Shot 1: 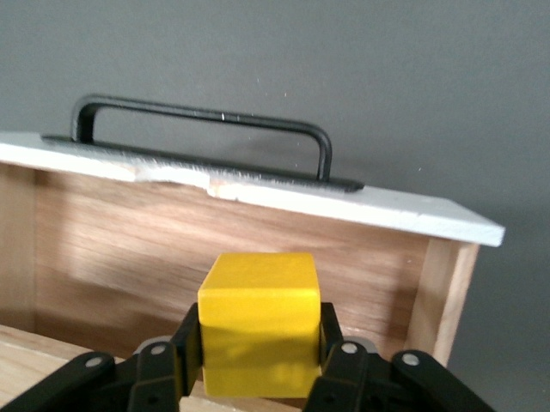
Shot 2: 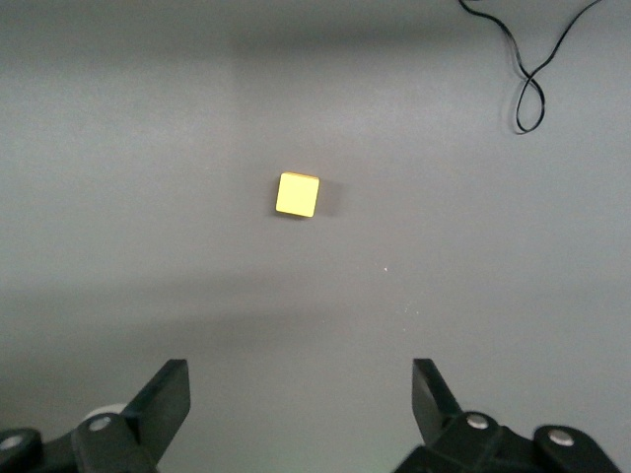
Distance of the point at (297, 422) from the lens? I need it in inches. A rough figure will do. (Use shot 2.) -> 24 in
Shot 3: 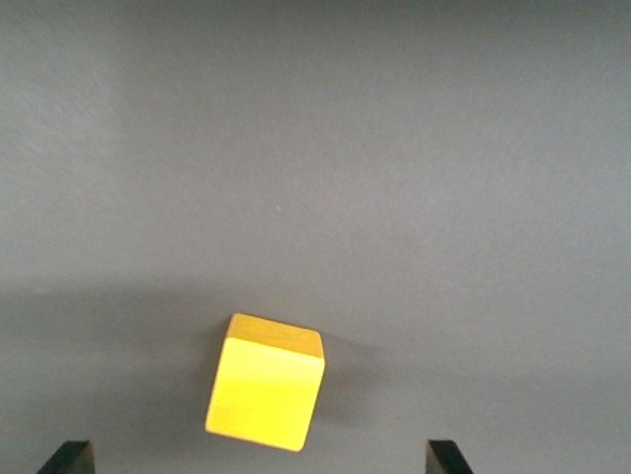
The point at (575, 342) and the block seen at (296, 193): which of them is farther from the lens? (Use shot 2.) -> the point at (575, 342)
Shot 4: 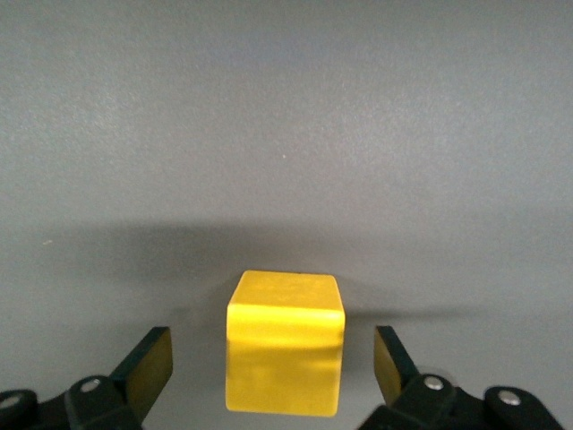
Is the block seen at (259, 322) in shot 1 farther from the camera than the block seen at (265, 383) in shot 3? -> nope
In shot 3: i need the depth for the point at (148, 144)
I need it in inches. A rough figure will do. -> 12 in
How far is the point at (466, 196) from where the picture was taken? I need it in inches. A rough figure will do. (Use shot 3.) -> 12 in
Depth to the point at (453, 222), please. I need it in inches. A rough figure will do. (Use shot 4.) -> 7 in
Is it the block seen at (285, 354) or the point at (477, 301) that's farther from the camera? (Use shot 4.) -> the point at (477, 301)
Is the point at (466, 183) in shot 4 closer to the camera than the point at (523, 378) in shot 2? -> yep
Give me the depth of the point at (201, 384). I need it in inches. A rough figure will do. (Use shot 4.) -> 8 in
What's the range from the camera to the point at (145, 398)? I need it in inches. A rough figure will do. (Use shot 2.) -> 5 in
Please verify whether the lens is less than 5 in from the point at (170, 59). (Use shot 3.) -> nope
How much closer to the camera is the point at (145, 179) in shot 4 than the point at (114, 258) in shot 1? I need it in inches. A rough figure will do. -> 3 in
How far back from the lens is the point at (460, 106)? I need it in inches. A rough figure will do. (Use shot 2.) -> 21 in
